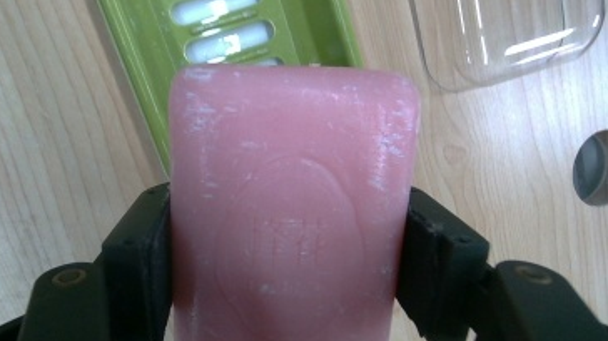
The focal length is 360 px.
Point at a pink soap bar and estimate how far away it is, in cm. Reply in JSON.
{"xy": [294, 136], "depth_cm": 6.9}
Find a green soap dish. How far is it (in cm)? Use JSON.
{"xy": [174, 32], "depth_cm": 16.0}
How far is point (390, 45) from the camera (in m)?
0.196
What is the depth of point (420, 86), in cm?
20.2
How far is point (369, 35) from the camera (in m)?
0.193
